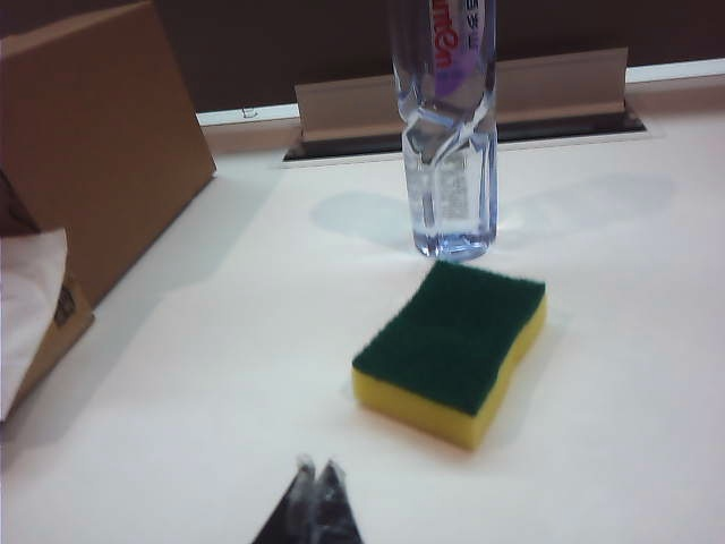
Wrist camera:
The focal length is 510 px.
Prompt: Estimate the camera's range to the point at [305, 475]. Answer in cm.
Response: 24.7 cm or so.

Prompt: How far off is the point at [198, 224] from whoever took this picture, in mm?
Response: 478 mm or so.

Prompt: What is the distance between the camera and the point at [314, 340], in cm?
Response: I'd say 32.4 cm.

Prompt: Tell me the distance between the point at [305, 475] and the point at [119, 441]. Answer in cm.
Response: ~11.1 cm

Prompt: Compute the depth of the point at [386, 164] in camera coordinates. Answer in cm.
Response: The camera is 52.5 cm from the point at [386, 164].

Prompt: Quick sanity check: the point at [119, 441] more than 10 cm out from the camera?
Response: yes

